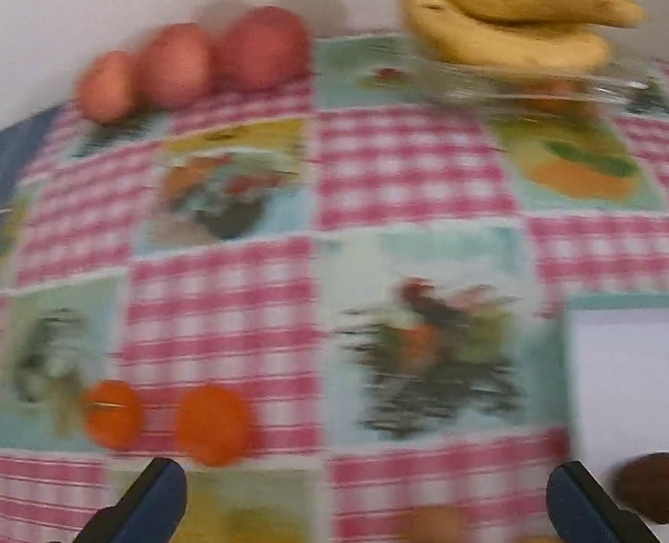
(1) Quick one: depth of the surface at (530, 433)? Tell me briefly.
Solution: The surface at (530, 433) is at a depth of 18 centimeters.
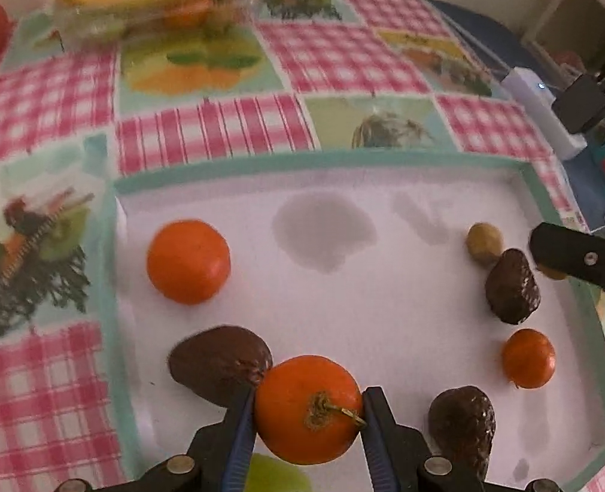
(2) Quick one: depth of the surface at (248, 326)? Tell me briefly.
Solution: The surface at (248, 326) is at a depth of 17 centimeters.
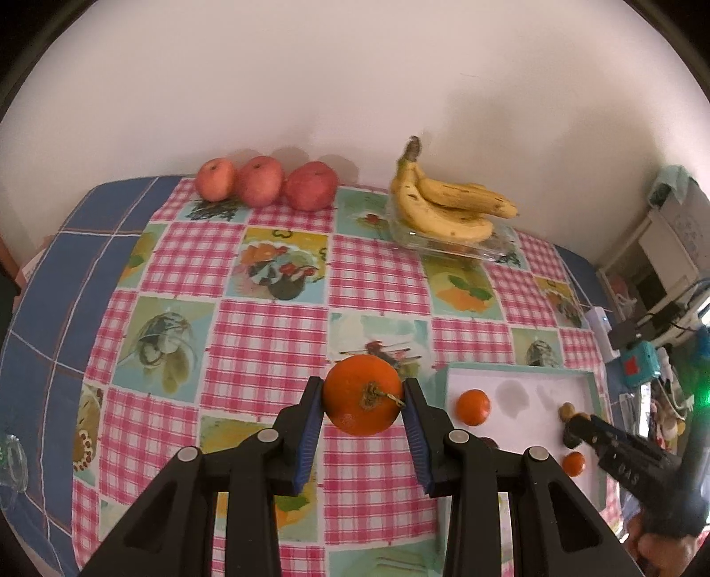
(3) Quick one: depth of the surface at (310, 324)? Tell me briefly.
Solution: The surface at (310, 324) is at a depth of 29 centimeters.
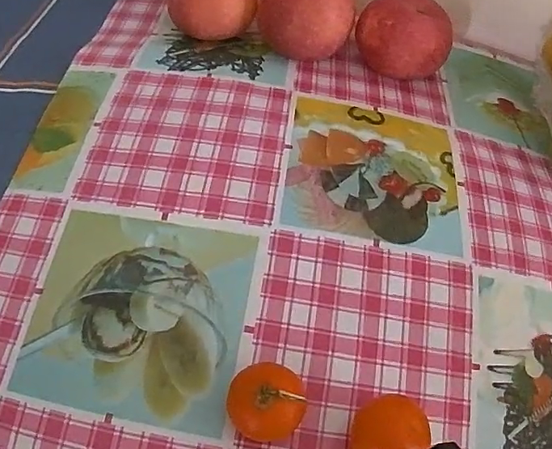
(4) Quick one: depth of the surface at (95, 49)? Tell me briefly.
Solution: The surface at (95, 49) is at a depth of 37 centimeters.
